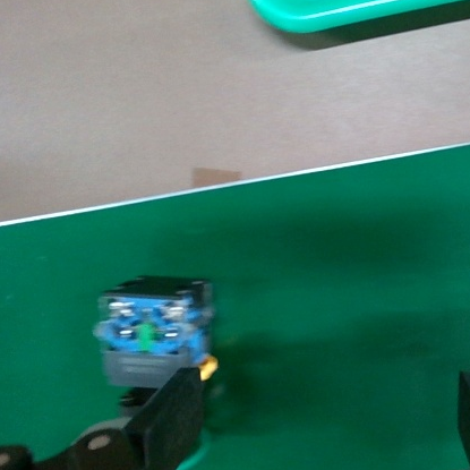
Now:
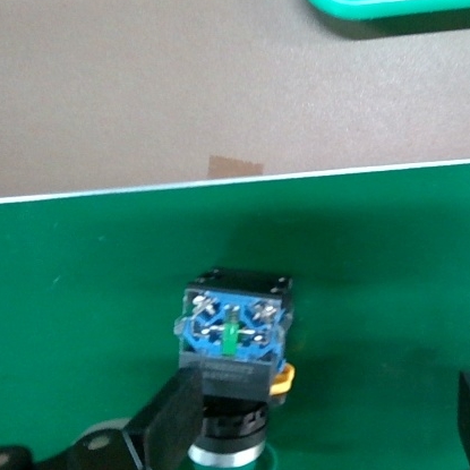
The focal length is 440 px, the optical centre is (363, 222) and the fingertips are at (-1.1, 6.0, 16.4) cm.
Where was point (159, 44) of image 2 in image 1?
[137, 71]
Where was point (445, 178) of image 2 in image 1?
[398, 170]
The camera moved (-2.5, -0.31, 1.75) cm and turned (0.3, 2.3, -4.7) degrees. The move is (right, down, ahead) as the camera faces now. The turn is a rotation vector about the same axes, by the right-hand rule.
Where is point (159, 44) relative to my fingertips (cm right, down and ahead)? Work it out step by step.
Same point in image 1: (137, 71)
Lens distortion: small
Corrected for the turn = (137, 71) rotated by (-0.3, -2.3, 4.7) degrees = (128, 51)
Parallax in x = 128 - 159 = -31 px
Pixels from centre = 128 - 363 = -235 px
Depth = (focal length * move right - pixels from centre * move ahead) / parallax = (440 * (-2.5) - (-235) * 1.75) / (-31) = (-1100 - (-411.25)) / (-31) = -688.75 / (-31) = 22.2 cm
Right of the camera: about -10.4 cm
Down from the camera: about -9.1 cm
Offset = (right, down, depth) - fingertips = (-10.4, -9.1, 22.2) - (-1.1, 6.0, 16.4) = (-9.3, -15.1, 5.8) cm
Would closing now pinch that exact spot? no
